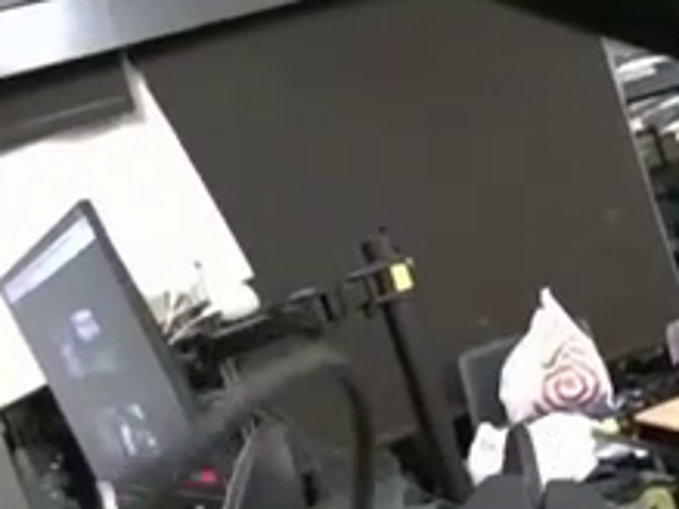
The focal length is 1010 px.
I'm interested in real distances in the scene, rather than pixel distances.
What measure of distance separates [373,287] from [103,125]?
88.13 inches

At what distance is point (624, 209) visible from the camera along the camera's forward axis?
11.322ft

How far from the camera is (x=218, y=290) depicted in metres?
3.375

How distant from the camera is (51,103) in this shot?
3.340 meters

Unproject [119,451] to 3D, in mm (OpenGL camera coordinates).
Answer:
(-267, -244, -1247)

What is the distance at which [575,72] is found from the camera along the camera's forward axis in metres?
3.482

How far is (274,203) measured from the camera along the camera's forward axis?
333.0cm

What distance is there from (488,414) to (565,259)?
2.084ft

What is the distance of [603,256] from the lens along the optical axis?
11.226 ft

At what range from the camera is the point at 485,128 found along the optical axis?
134.77 inches

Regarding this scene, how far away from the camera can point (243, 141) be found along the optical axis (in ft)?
10.954

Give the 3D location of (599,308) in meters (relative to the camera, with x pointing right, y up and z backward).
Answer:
(0.908, -0.189, -3.399)

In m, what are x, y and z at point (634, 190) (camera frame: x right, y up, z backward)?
(1.041, 0.222, -3.465)

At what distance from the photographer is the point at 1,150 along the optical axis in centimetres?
332.4
